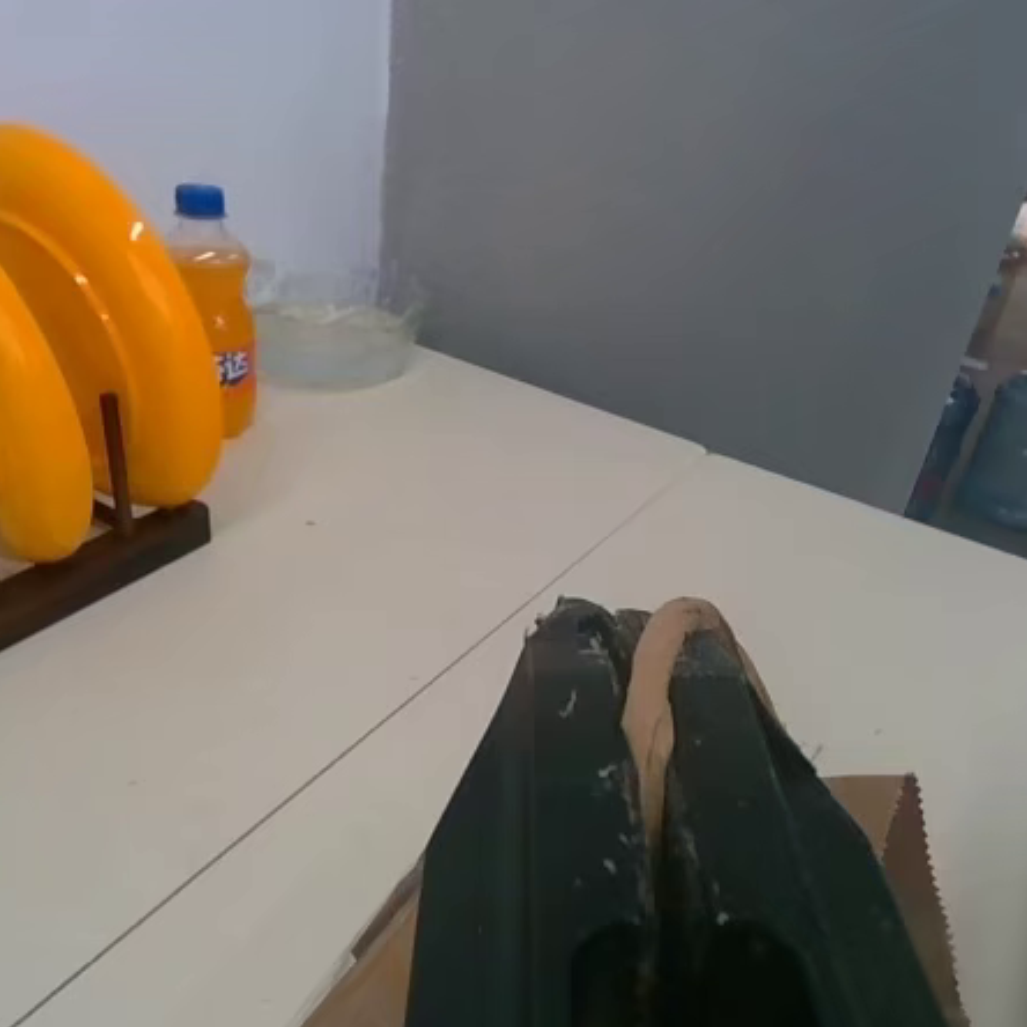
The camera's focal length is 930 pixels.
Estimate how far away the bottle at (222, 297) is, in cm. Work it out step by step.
True size ~ 14.3 cm
Edge pixels: (188, 184), (255, 403)
Apparent size = sqrt((255 - 188)**2 + (403 - 184)**2) = 229 px
Distance from the camera = focal length * true size / apparent size = 930 * 14.3 / 229 = 58.1 cm
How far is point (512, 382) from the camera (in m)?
0.772
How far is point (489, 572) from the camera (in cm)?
51.3
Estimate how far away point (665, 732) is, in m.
0.071
